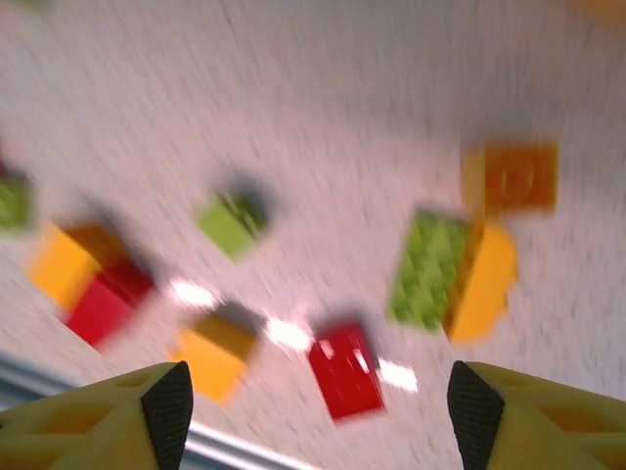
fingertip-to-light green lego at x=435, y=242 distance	13.7 cm.
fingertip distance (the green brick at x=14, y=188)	24.5 cm.
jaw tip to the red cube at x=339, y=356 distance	12.6 cm.
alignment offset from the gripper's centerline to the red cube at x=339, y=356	1.2 cm right and 8.2 cm down.
